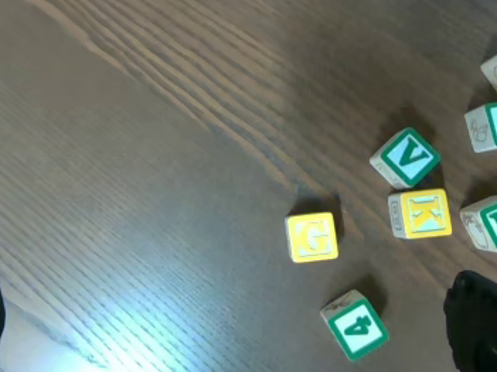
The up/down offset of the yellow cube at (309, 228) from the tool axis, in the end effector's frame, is 118mm down.
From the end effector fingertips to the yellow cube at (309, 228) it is 221mm.
